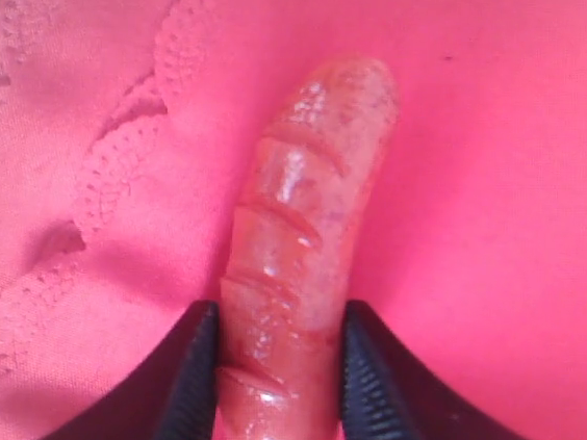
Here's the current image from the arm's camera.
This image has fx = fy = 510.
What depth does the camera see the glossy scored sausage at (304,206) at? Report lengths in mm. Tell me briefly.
Approximately 103 millimeters.

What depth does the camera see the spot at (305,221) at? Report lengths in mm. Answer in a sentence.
It's about 103 millimeters away.

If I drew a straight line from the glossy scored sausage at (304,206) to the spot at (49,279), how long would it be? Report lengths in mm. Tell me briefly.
About 63 millimeters, straight-line.

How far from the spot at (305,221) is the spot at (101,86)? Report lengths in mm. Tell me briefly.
roughly 58 millimeters

